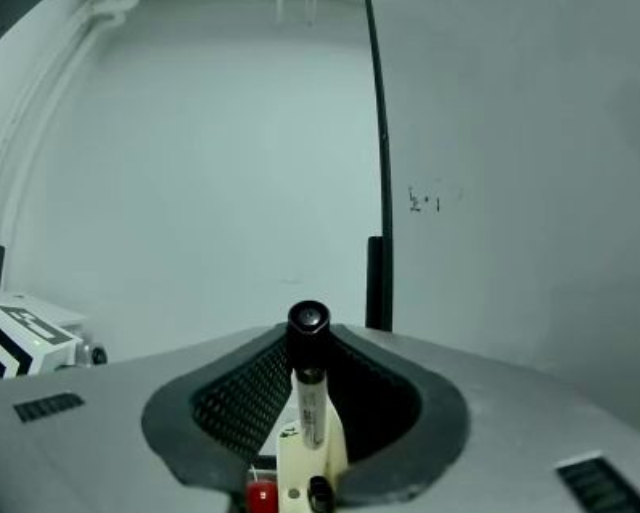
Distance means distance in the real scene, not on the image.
point 222,16 / point 352,2 distance: 1.3 m
Euclidean point 491,209–point 163,341: 1.6 m
farther item, point 352,2 vs point 163,341: Point 352,2
point 119,45 camera range: 1.2 m
straight-line distance point 89,303 to point 296,185: 1.5 m
more remote of point 222,16 and point 491,209: Point 222,16
point 89,303 depth from viewpoint: 1.2 m
